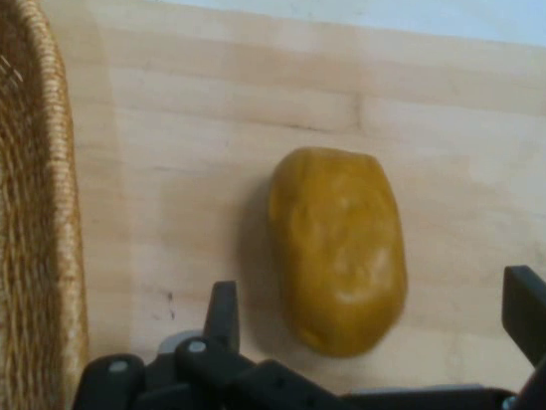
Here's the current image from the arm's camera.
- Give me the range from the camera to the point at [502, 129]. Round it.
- It's roughly 33 cm from the lens.
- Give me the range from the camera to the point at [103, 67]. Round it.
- It's roughly 32 cm from the lens.
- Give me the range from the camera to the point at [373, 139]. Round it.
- It's roughly 32 cm from the lens.
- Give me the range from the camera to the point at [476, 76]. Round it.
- It's roughly 34 cm from the lens.
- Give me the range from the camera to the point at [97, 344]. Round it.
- It's roughly 27 cm from the lens.
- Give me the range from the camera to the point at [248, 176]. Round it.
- It's roughly 30 cm from the lens.
